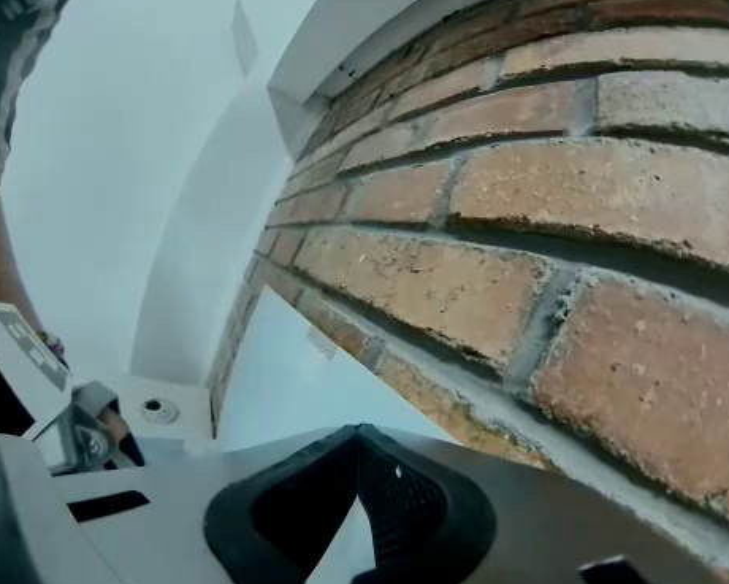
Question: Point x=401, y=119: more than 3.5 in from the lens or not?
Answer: yes

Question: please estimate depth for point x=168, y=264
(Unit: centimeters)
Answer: 42.6

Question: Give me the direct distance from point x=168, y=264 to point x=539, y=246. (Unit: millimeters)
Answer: 599

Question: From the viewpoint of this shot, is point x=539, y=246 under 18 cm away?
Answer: yes

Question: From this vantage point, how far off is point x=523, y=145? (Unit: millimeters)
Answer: 97

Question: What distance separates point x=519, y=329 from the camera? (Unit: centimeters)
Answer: 7.6

